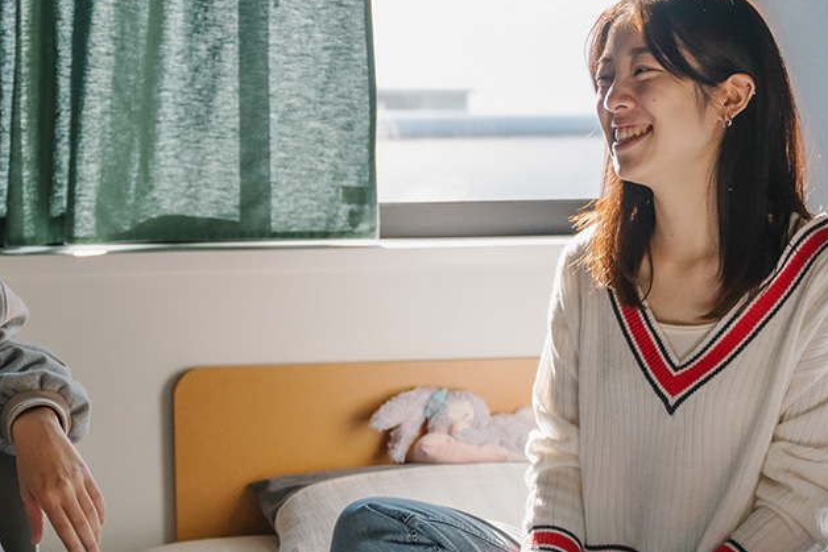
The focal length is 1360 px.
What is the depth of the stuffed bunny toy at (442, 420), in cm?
252.0
